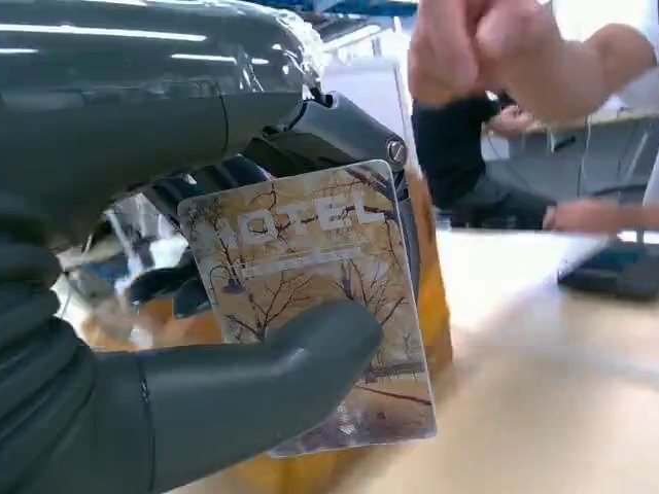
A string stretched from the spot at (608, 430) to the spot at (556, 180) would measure 253.9 cm.
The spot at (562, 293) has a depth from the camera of 36.7 cm.
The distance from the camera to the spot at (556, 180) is 242.1 cm.
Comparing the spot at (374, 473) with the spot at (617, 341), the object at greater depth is the spot at (617, 341).
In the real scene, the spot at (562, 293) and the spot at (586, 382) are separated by 13.1 cm, point to point.
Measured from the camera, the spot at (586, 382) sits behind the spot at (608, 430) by 3.9 cm.
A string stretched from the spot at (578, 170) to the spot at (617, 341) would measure 244.0 cm.
